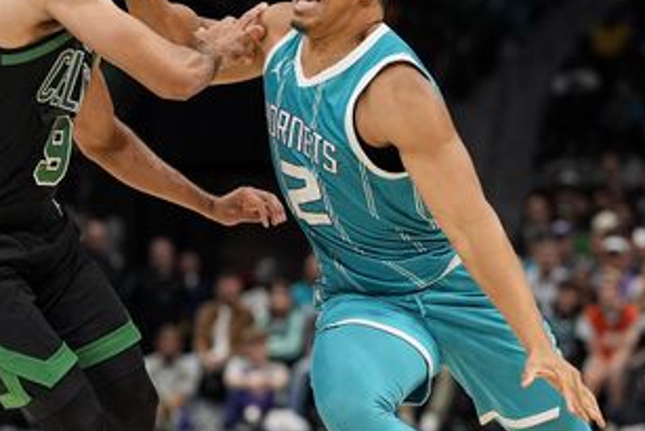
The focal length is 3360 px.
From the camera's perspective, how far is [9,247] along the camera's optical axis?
9.48m

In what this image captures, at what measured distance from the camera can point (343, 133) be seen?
9.26 metres

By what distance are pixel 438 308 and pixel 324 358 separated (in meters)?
0.45

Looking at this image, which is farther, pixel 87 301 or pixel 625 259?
pixel 625 259

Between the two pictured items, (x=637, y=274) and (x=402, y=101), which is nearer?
(x=402, y=101)

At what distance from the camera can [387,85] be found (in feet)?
30.1

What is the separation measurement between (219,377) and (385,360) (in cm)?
2089

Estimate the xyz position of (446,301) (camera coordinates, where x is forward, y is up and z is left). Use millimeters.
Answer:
(9590, -246, -354)

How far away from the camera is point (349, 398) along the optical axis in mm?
9057

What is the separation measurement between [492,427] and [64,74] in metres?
20.2

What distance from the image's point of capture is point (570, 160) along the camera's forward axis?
1427 inches

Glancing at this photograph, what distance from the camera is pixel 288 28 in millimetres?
9891

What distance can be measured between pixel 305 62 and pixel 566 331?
743 inches

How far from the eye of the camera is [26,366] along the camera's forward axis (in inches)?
365

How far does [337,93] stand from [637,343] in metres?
18.9

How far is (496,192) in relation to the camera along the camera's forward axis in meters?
36.4

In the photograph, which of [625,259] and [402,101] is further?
[625,259]

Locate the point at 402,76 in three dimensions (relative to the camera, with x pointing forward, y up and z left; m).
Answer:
(9.17, 0.38, -0.22)

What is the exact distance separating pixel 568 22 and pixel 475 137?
2009 millimetres

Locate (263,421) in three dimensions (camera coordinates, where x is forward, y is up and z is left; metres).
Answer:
(29.35, -1.80, 0.51)

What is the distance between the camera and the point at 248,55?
32.1ft
